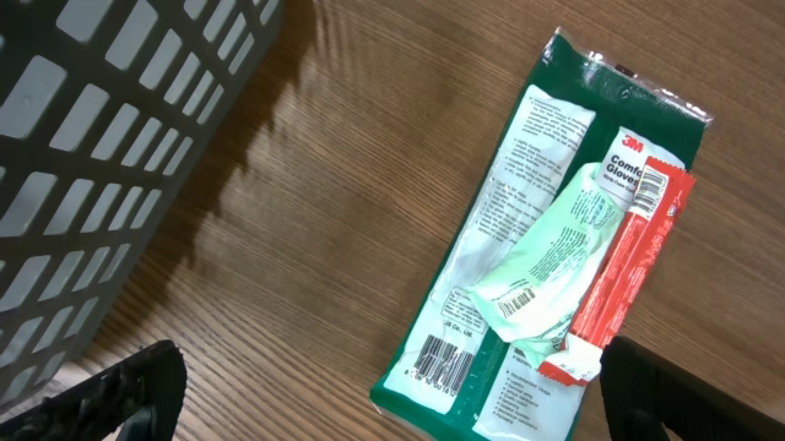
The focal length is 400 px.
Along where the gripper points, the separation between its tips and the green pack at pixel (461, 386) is 12.2 centimeters.
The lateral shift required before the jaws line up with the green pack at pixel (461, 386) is 4.6 centimeters to the right.
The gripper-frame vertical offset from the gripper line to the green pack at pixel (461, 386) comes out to 14.7 centimeters down.
